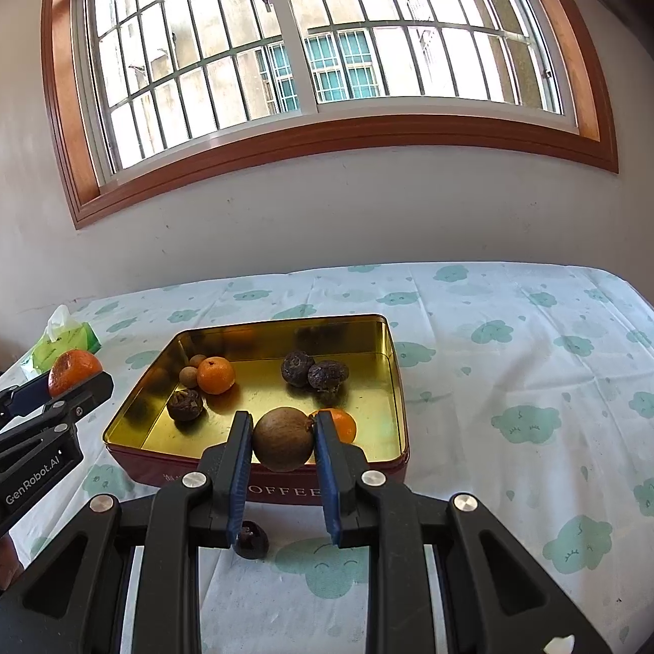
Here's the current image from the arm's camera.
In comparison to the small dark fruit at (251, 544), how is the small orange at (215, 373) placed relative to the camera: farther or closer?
farther

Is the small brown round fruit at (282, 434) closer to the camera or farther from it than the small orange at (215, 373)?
closer

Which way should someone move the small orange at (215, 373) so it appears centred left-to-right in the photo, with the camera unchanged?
right

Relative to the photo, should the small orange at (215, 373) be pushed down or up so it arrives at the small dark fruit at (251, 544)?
down

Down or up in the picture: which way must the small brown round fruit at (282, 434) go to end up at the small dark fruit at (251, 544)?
down

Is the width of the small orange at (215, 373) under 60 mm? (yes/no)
Yes

